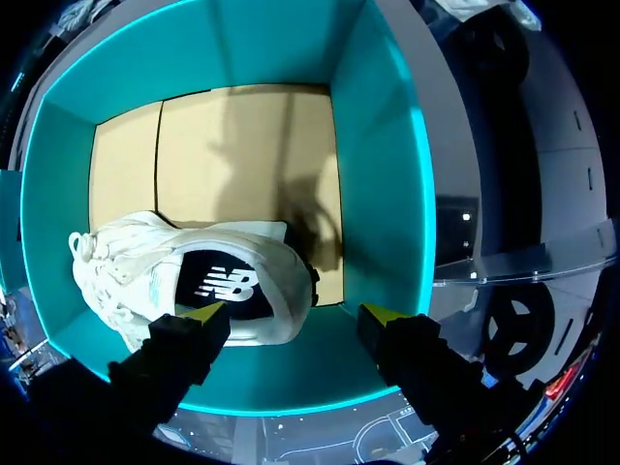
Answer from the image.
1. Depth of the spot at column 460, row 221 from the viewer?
256 mm
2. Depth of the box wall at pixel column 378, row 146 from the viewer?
126 mm
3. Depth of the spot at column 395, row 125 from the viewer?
101 mm
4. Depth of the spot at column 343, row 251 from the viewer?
221 mm
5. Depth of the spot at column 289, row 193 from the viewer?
211 mm
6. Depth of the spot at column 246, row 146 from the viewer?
201 mm
